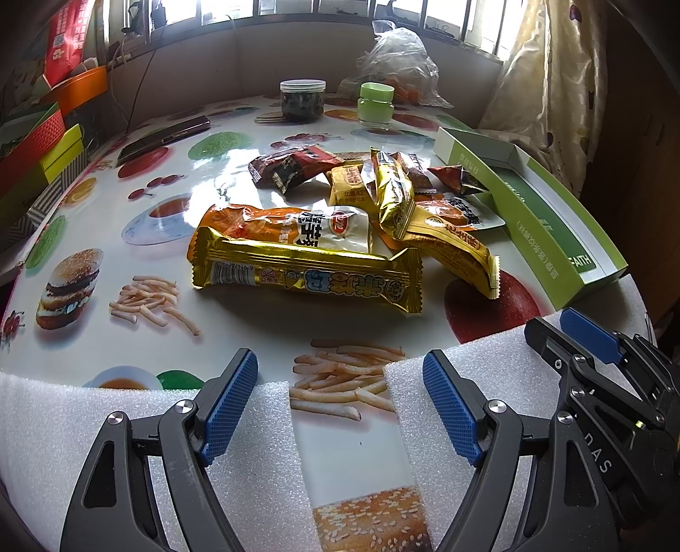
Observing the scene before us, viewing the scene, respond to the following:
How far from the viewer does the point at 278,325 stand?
0.440ft

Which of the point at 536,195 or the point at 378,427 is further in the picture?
the point at 536,195

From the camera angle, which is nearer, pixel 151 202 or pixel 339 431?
pixel 339 431

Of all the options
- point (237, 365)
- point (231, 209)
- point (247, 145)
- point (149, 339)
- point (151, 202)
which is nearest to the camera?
point (237, 365)

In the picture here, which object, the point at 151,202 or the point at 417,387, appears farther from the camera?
the point at 151,202

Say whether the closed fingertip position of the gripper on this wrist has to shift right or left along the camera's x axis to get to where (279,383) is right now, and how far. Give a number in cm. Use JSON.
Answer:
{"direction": "left", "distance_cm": 2.7}

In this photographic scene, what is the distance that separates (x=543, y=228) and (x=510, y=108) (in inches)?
28.05

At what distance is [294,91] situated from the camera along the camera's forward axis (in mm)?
301

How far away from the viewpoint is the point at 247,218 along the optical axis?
168 millimetres

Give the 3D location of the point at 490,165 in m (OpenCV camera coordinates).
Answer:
(0.207, -0.162, 0.284)

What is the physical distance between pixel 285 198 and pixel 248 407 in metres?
0.158

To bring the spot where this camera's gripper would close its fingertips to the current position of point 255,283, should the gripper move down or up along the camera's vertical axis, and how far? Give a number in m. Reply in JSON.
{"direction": "up", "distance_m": 0.035}

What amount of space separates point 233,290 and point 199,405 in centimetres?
8.5

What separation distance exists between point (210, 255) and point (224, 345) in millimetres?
52

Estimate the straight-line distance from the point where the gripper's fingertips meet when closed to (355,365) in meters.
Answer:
0.012

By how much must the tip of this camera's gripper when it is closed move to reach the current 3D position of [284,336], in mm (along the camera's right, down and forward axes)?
(-27, -8, 0)

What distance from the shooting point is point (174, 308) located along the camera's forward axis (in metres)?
0.134

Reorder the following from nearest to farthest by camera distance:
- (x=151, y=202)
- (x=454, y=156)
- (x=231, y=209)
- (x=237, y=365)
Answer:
(x=237, y=365) → (x=231, y=209) → (x=151, y=202) → (x=454, y=156)

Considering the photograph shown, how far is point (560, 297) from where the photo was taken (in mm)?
145

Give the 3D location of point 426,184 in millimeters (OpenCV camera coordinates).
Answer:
(78, -90, 212)

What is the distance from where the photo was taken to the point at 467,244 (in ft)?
0.493

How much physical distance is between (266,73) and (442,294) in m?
0.628

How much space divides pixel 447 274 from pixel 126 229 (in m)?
0.266

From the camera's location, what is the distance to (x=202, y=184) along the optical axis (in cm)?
21.3

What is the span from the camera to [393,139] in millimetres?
306

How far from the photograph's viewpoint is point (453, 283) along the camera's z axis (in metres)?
0.160

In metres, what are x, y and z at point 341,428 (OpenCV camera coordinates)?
(0.001, 0.064, 0.104)
